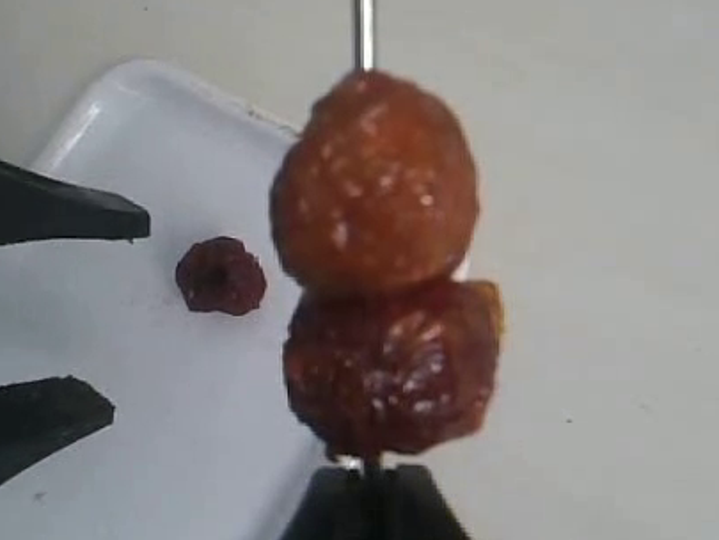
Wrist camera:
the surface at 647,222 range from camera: 261 millimeters
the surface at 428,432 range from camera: 101 millimeters
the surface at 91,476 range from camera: 300 millimeters
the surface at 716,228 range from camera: 253 millimeters
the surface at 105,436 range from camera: 304 millimeters
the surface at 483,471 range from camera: 251 millimeters
